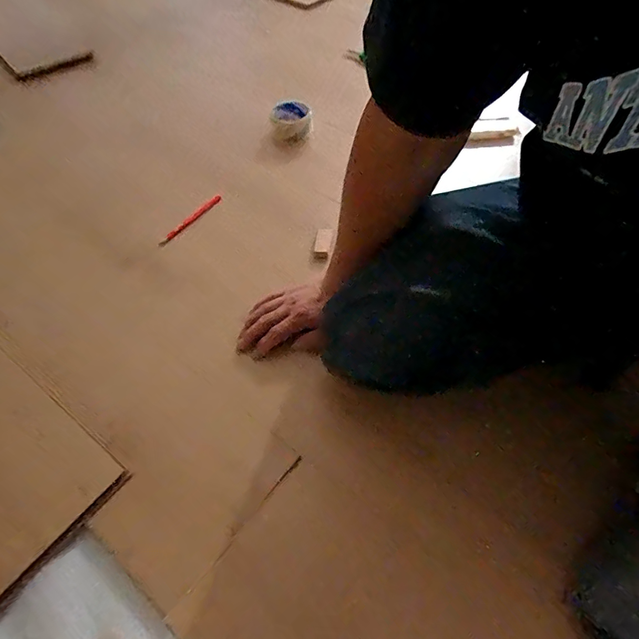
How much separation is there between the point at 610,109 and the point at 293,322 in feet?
1.349

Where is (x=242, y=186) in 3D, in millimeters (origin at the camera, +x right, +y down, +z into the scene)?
(-154, -265, 833)

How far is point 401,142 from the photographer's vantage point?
414mm

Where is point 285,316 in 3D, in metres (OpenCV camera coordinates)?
(-0.047, -0.004, 0.582)

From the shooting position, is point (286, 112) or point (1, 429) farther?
point (286, 112)

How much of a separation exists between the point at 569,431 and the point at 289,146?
75.4 cm

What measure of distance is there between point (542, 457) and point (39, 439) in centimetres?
60.2

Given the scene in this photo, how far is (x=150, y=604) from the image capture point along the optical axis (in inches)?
17.79

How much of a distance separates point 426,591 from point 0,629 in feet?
1.429

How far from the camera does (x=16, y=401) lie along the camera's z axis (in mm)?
507

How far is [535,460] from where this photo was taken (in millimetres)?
437

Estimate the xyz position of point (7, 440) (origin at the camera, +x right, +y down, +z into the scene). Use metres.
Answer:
(-0.386, 0.150, 0.515)

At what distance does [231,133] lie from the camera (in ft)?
2.701

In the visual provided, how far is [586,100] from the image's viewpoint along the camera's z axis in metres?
0.238

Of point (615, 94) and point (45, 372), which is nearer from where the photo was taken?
point (615, 94)

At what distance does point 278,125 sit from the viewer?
0.887 meters

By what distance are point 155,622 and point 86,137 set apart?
58.2 centimetres

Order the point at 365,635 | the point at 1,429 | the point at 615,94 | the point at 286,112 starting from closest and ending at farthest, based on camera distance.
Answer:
1. the point at 615,94
2. the point at 365,635
3. the point at 1,429
4. the point at 286,112

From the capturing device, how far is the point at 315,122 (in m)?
0.925

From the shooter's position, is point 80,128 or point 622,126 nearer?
point 622,126

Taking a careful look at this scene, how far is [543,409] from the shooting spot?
1.429ft

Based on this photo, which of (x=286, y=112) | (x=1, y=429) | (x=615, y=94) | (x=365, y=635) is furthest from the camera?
(x=286, y=112)

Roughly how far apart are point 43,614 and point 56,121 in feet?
1.767
